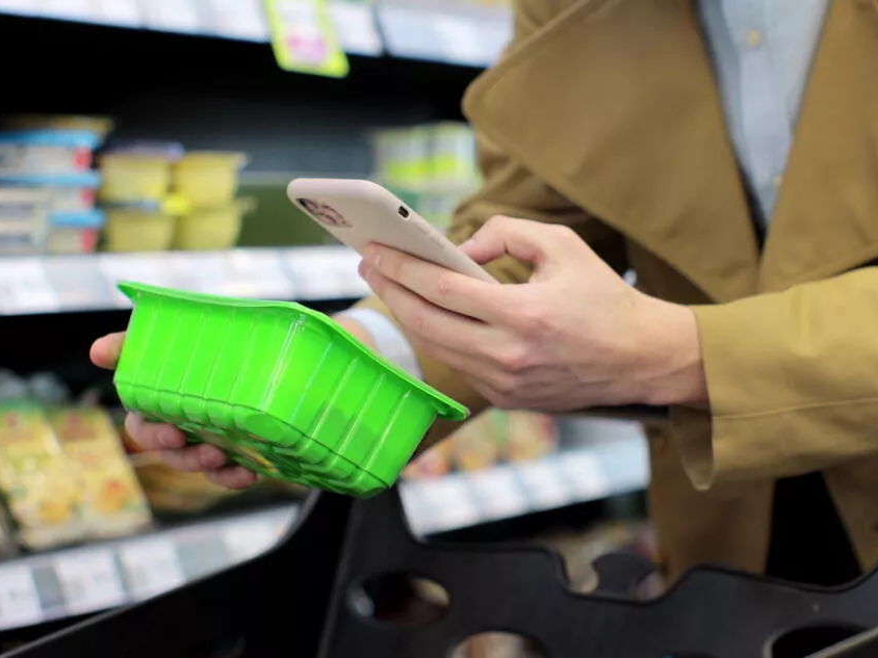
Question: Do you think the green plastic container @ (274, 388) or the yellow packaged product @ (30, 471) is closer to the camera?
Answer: Between the green plastic container @ (274, 388) and the yellow packaged product @ (30, 471), the one that comes first in depth is the green plastic container.

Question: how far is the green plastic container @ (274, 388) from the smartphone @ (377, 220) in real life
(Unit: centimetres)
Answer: The actual distance between the smartphone @ (377, 220) and the green plastic container @ (274, 388) is close to 11.9 centimetres.

